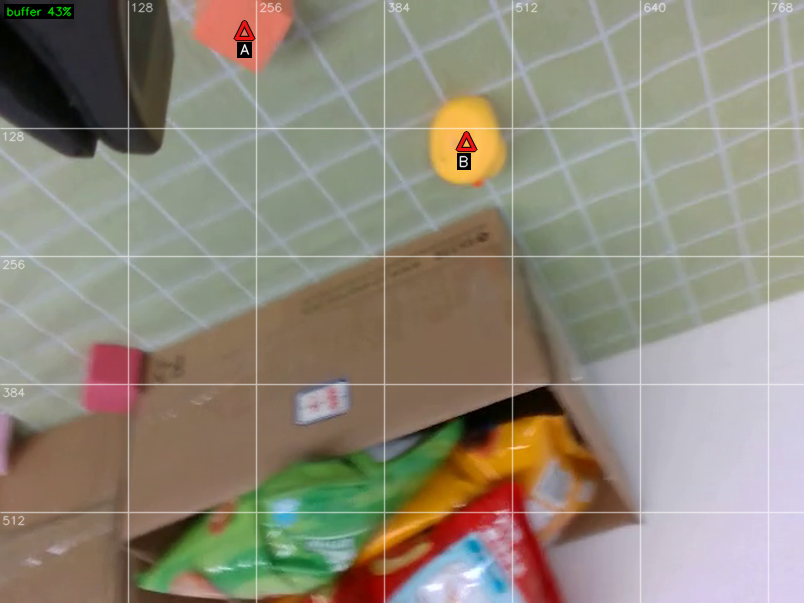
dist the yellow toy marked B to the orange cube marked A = 14 cm
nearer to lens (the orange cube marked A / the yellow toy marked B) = the orange cube
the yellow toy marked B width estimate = 4 cm
